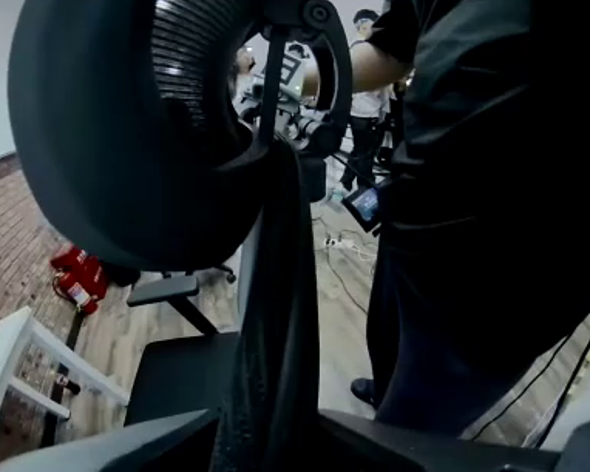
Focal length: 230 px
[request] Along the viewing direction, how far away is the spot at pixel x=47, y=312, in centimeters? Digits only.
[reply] 105.0
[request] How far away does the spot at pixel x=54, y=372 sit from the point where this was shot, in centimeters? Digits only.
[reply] 77.9
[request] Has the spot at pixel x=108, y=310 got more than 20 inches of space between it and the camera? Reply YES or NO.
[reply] YES
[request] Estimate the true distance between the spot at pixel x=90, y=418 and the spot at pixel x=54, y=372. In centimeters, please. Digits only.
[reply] 37.1
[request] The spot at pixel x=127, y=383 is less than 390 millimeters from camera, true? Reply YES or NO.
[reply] NO
